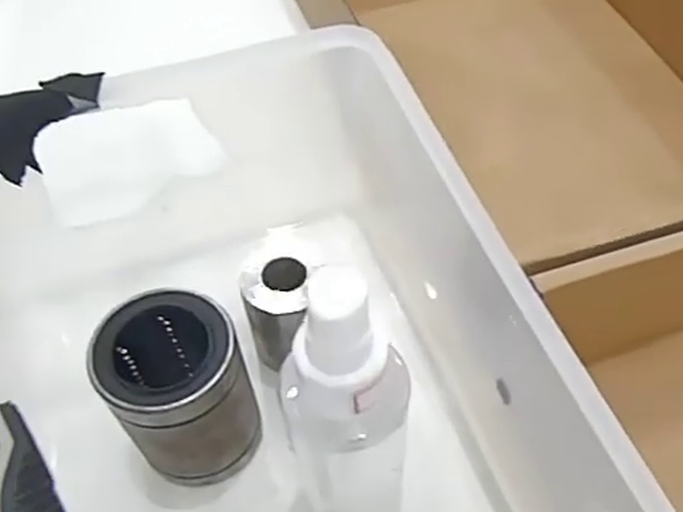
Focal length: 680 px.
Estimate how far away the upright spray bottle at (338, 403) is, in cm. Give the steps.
Real span ≈ 3.6 cm
Edge pixels: (283, 417), (410, 387)
Apparent span = √((410 − 283)² + (417 − 387)²) = 130 px
Distance from the camera = focal length × real span / apparent span = 680 × 3.6 / 130 = 18.8 cm
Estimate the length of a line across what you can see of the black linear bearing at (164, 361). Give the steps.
Real span ≈ 7.8 cm
Edge pixels: (142, 296), (205, 483)
Apparent span = √((205 − 142)² + (483 − 296)²) = 197 px
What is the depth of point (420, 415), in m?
0.30
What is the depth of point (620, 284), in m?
0.27
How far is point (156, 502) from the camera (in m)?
0.28
